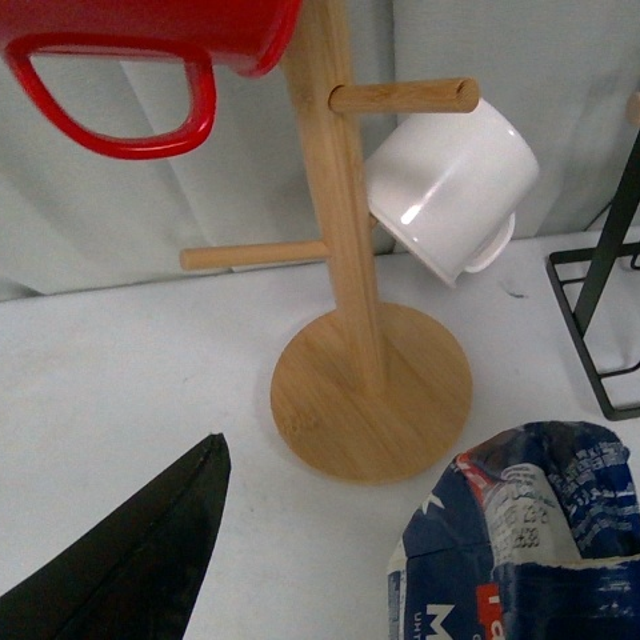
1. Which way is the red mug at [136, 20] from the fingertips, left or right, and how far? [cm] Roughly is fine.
left: 6 centimeters
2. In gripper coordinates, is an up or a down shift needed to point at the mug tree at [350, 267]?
down
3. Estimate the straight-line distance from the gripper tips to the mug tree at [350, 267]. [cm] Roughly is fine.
14 centimeters
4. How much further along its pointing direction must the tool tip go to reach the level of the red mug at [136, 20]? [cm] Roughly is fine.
5 centimeters
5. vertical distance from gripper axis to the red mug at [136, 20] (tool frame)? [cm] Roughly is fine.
up: 7 centimeters
